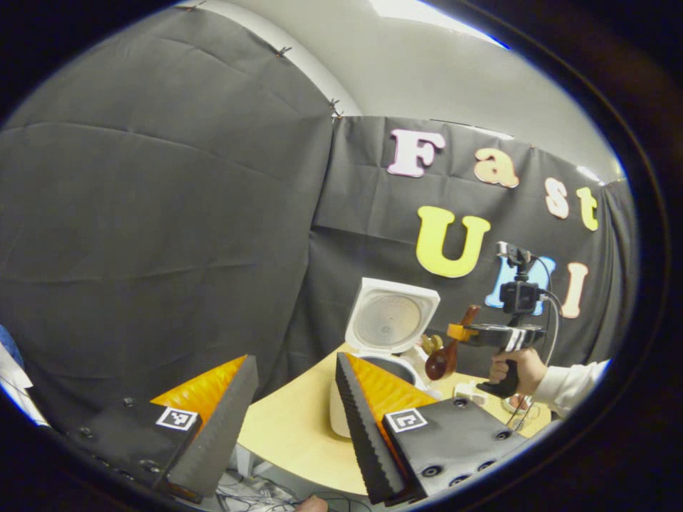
Q1. Point to the open cooker.
A1. (386, 334)

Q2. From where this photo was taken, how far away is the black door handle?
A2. no black door handle in view

